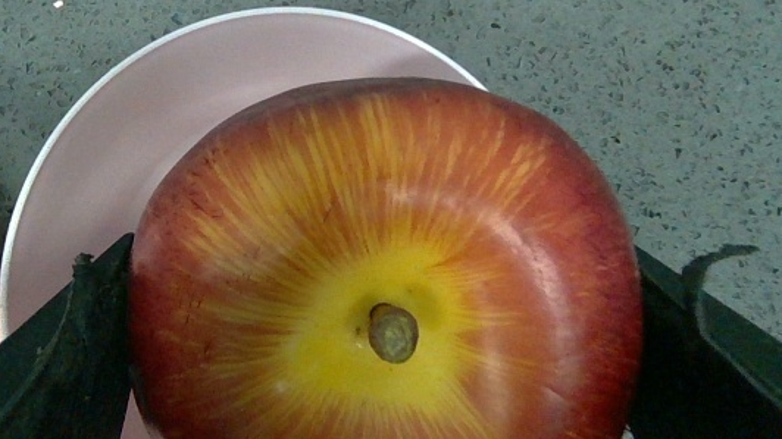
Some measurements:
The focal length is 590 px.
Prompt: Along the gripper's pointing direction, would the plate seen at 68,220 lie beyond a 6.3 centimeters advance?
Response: No

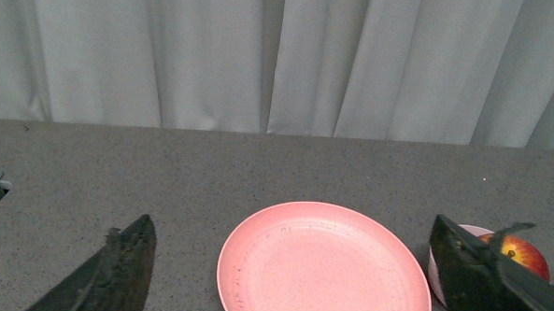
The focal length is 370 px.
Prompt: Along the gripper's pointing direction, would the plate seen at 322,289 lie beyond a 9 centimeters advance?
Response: Yes

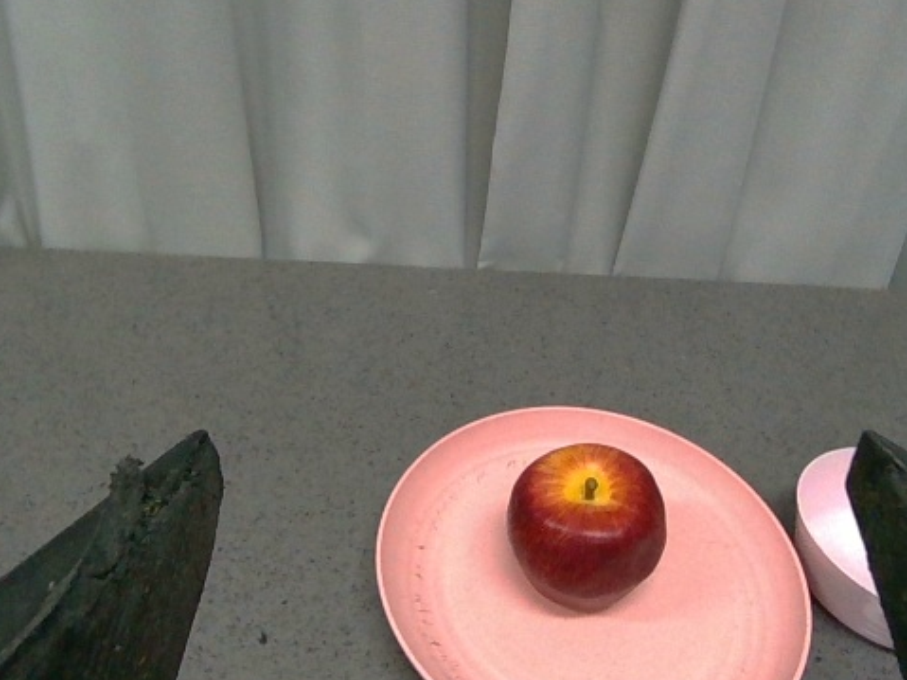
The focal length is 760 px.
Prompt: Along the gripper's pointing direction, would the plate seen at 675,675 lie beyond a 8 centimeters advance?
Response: Yes

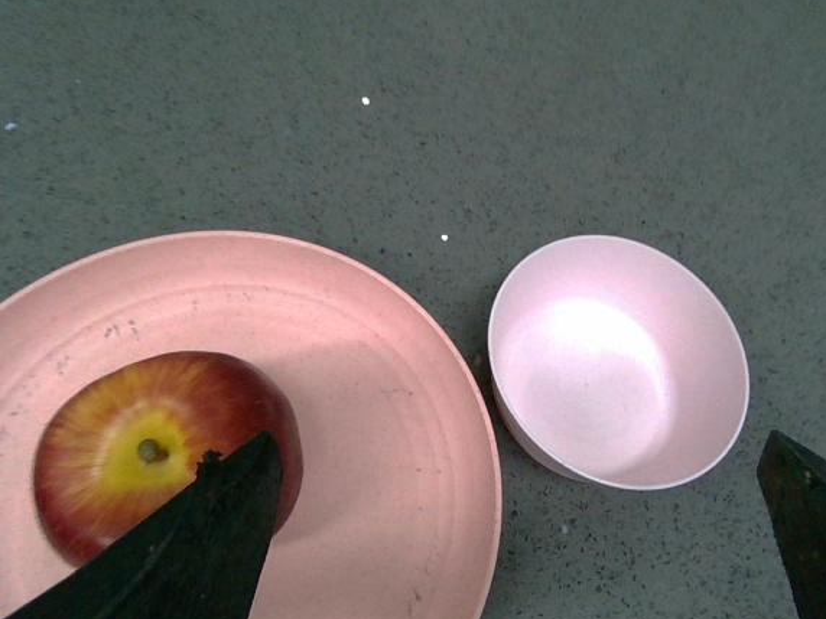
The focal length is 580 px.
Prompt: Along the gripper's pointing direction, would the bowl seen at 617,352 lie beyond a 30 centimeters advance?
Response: No

